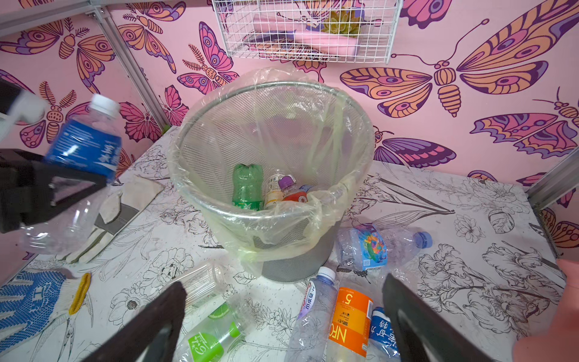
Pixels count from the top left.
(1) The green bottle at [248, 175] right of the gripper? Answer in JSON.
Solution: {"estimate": false}
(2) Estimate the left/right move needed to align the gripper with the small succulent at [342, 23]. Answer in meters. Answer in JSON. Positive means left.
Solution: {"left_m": -0.084}
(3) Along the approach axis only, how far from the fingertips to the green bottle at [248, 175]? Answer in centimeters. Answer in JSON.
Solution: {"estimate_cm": 28.2}
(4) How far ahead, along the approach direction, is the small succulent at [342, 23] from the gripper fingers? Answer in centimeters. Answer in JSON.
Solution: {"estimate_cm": 30.7}
